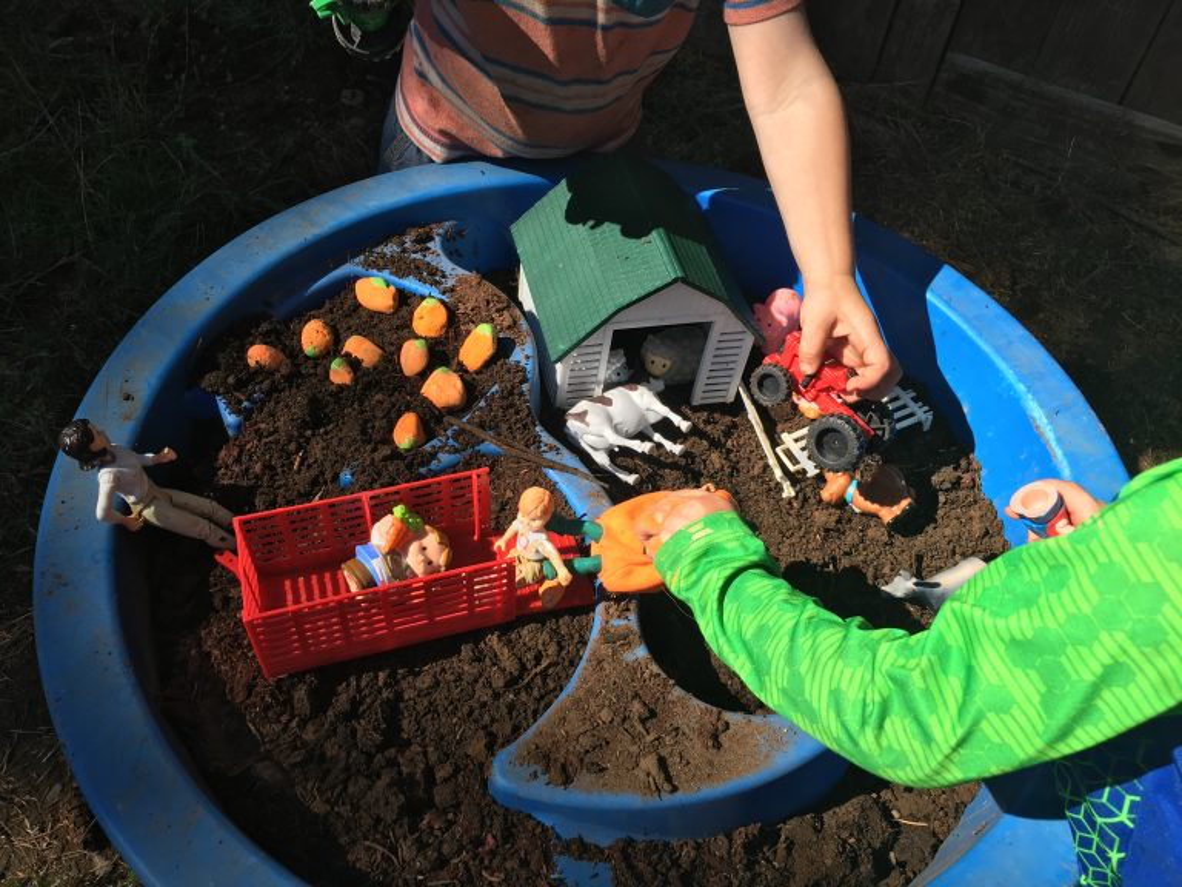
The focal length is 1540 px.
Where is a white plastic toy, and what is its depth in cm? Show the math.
Position in the image: (622, 424)
Edges: (567, 431), (685, 419)
Span in pixels = √((685 - 567)² + (431 - 419)²) = 119 px
Real span ≈ 8.3 cm
Distance from the camera = focal length · real span / span in pixels = 1540 · 8.3 / 119 = 107.4 cm
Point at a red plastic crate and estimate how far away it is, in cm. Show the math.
Position in the image: (383, 613)
Edges: (242, 592), (574, 552)
Span in pixels = √((574 - 242)² + (592 - 552)²) = 334 px
Real span ≈ 20.9 cm
Distance from the camera = focal length · real span / span in pixels = 1540 · 20.9 / 334 = 96.4 cm
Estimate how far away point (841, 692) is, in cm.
75.1
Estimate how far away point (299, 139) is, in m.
1.291
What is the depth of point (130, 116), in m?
1.243
